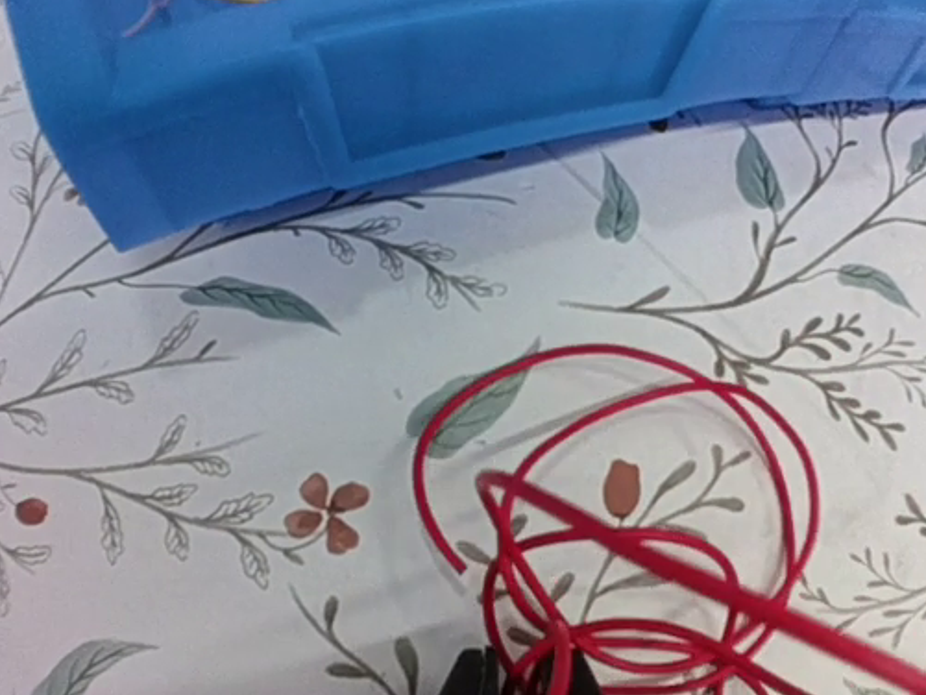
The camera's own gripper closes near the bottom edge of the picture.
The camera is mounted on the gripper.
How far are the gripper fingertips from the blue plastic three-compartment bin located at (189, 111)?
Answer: 10.0 centimeters
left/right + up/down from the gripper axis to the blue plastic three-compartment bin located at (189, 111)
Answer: left by 4.7 centimeters and up by 8.5 centimeters
